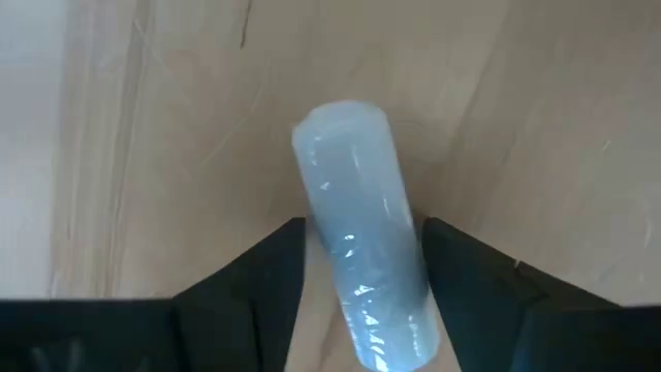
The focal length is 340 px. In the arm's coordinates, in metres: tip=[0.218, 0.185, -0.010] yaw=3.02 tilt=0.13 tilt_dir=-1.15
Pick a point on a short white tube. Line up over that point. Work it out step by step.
Short white tube: at (362, 270)
Going straight down, the gripper lands at: (361, 240)
Gap right in the picture ≈ -0.001 m
Gap up in the picture ≈ -0.004 m
Picture right, in the arm's axes = (cos(yaw), sin(yaw)) = (cos(3.02), sin(3.02)) = (-0.993, 0.121)
Picture up, in the arm's axes = (-sin(yaw), cos(yaw)) = (-0.121, -0.993)
Move = gap right × picture right + gap up × picture up = -0.001 × (-0.993, 0.121) + (-0.004) × (-0.121, -0.993) = (0.001, 0.004) m
Target = tip + move = (0.218, 0.185) + (0.001, 0.004) = (0.219, 0.189) m
Length of the move = √(0.001² + 0.004²) = 0.004 m
Lined up before moving (within 0.02 m)? 0.004 < 0.02, so yes
